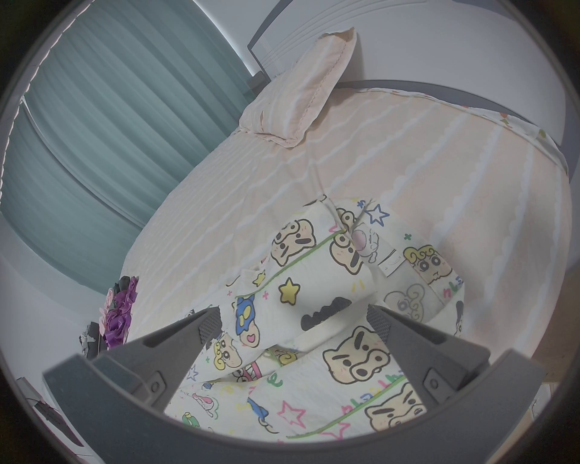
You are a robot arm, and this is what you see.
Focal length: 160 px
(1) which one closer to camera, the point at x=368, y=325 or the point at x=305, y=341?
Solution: point at x=368, y=325
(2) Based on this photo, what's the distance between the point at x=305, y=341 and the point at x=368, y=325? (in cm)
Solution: 6.8
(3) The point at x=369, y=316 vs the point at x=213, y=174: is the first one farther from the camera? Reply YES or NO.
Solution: NO
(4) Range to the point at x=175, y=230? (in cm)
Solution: 49.2
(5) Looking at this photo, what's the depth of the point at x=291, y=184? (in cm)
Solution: 27.6
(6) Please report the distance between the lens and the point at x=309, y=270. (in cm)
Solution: 13.2
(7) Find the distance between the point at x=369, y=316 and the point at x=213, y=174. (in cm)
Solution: 66.7
